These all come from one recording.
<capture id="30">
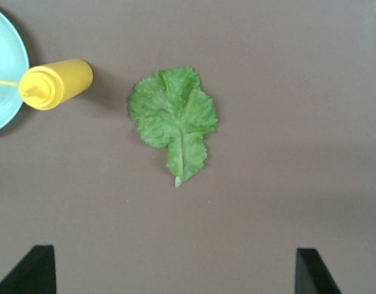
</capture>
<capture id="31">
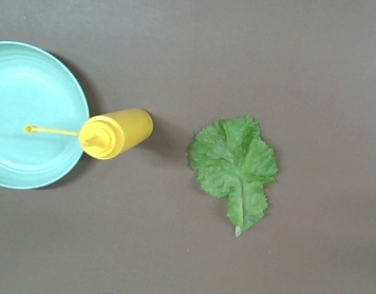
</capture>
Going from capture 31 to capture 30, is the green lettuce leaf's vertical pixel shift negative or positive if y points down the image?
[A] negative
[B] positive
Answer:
A
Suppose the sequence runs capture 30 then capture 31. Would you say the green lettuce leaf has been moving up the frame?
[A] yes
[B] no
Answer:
B
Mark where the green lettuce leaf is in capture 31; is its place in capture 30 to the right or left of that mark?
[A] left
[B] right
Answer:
A
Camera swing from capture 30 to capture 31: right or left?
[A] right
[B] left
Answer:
B
